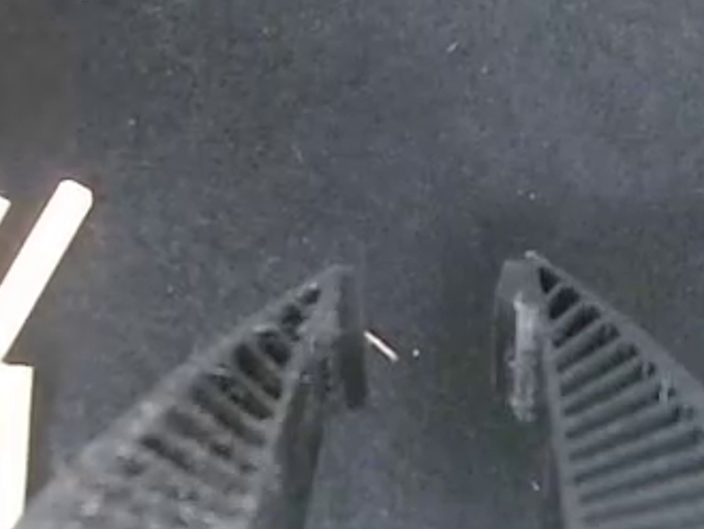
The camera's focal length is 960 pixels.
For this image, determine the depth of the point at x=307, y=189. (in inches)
6.2 in

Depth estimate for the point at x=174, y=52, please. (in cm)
16.3 cm

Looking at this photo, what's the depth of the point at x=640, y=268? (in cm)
15.1 cm

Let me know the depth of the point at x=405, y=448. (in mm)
152 mm

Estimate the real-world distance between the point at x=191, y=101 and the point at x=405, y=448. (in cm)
6.6 cm

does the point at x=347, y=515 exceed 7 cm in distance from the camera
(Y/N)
Y

